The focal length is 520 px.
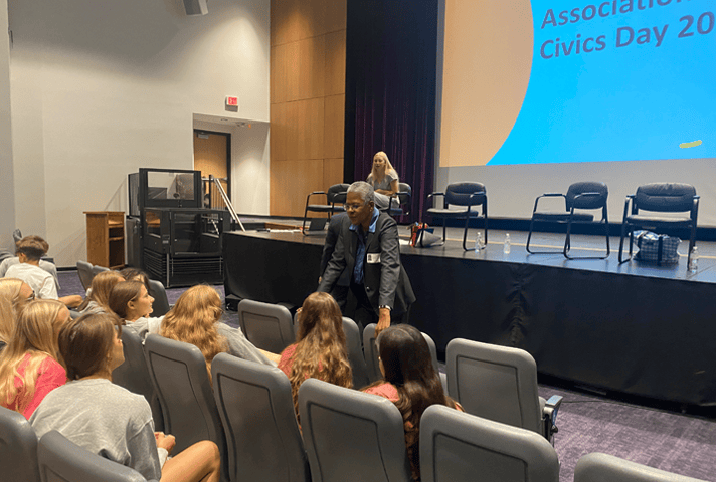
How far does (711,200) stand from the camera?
612 cm

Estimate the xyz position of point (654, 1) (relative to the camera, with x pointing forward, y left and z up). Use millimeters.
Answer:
(5926, -3395, 2749)

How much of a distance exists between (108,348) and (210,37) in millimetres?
10243

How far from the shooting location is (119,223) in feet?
30.8

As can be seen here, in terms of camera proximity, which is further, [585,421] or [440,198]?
[440,198]

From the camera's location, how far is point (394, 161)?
372 inches

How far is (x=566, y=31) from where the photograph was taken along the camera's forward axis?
667 cm

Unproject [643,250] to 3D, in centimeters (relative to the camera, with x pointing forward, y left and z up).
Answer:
(420, -231, -8)

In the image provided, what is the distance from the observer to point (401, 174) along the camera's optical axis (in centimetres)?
939

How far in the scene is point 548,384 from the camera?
12.9 feet

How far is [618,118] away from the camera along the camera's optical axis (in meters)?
6.39

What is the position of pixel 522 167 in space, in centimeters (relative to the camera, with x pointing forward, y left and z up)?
(767, -244, 110)

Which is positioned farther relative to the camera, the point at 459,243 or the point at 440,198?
the point at 440,198

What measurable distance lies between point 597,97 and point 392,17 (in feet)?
14.3

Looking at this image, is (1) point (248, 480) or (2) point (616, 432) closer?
(1) point (248, 480)

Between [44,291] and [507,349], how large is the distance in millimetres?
3523

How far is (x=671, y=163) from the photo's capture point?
6223mm

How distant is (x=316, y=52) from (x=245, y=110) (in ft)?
6.42

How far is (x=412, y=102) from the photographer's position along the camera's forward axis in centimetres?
911

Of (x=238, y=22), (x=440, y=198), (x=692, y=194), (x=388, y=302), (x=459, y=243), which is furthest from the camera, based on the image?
(x=238, y=22)

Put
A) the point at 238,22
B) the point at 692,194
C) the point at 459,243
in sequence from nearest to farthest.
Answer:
the point at 692,194 → the point at 459,243 → the point at 238,22

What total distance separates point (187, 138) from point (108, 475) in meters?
10.1

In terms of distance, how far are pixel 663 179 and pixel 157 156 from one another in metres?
8.56
